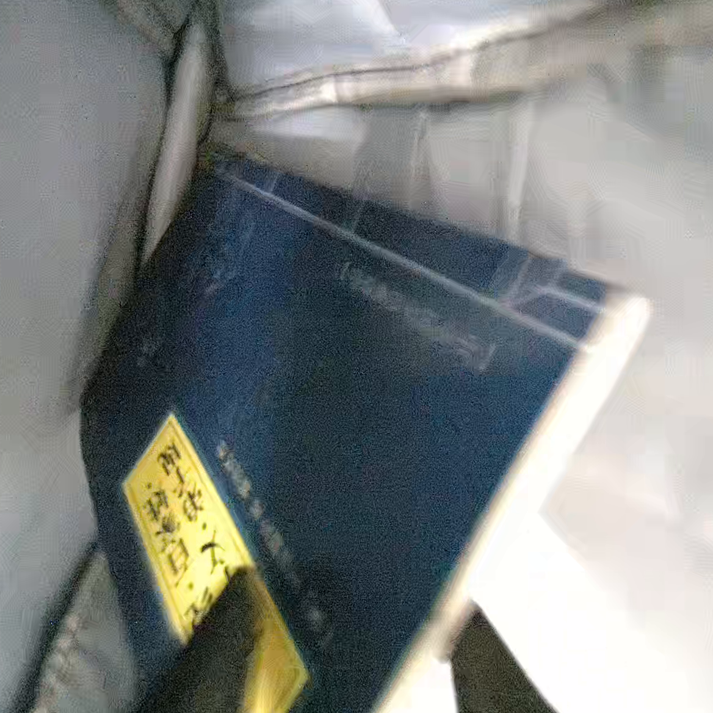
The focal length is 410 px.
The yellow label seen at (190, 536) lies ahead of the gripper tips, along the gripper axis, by 1.9 centimeters.
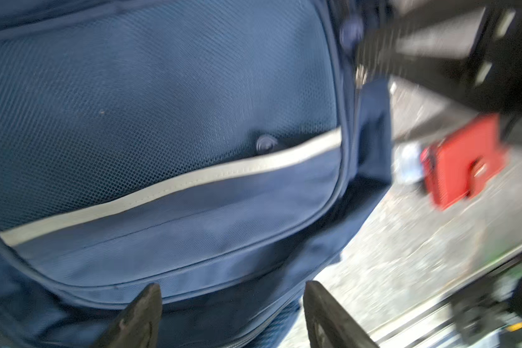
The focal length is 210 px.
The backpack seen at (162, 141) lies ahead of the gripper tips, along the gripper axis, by 6.5 centimeters.
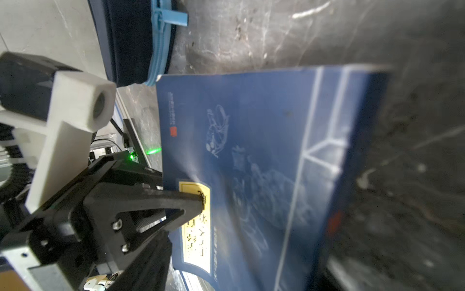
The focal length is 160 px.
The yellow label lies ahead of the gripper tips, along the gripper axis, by 4.2 centimeters.
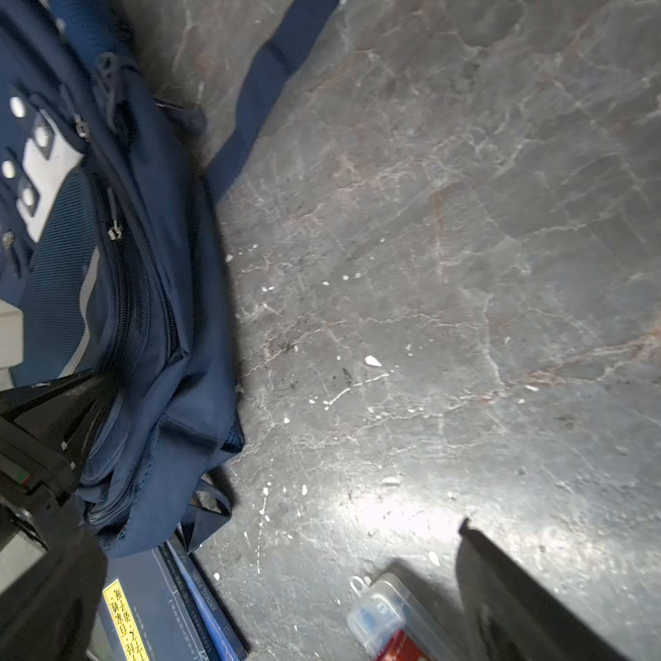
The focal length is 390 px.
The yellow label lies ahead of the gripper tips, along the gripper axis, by 17.7 centimeters.
